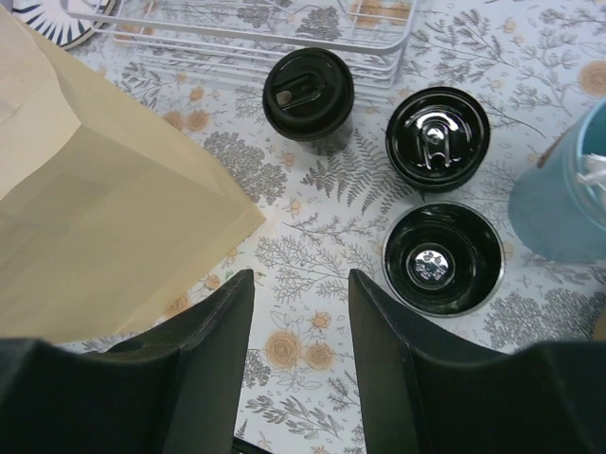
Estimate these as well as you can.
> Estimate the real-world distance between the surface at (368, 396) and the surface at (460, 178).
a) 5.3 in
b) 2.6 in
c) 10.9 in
c
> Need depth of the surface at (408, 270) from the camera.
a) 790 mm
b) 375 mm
b
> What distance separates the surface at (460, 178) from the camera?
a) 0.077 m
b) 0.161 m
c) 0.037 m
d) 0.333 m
d
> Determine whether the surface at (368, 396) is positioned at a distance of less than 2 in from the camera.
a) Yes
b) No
b
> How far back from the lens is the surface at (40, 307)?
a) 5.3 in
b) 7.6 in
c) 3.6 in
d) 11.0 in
d
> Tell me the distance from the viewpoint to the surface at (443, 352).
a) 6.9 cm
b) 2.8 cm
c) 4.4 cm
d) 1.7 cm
a
